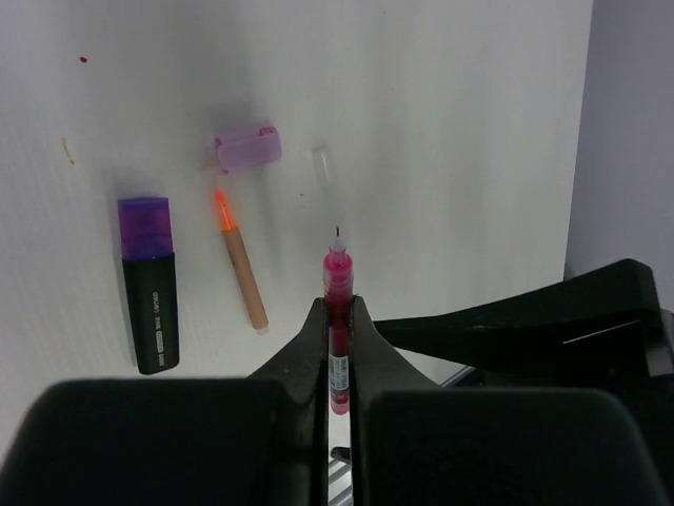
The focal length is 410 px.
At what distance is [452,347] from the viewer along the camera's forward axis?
19.6cm

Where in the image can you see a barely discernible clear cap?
[324,166]

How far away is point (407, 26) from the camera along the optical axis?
1.058 feet

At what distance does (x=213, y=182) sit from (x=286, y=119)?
2.61 inches

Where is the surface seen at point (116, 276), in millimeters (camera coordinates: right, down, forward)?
(-128, 12, 231)

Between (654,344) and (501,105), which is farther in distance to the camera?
(501,105)

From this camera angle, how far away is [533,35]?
17.07 inches

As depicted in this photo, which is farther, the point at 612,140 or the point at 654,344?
the point at 612,140

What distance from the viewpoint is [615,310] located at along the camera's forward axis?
5.84 inches

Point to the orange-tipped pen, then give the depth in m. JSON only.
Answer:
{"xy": [242, 269], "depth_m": 0.271}

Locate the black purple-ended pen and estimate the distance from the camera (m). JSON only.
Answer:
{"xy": [151, 290], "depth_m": 0.231}

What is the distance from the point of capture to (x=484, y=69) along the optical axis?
15.54 inches

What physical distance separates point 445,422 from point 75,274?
0.239m

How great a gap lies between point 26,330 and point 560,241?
0.615m

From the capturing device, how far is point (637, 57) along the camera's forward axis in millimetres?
531

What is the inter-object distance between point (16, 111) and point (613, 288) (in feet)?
0.873

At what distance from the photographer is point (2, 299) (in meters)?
0.201

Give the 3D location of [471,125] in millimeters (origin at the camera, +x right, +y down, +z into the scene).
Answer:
(125, -125, 401)

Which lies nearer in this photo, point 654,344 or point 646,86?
point 654,344

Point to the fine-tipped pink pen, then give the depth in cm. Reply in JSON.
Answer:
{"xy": [338, 279], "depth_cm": 12.9}

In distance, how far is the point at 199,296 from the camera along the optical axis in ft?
0.871
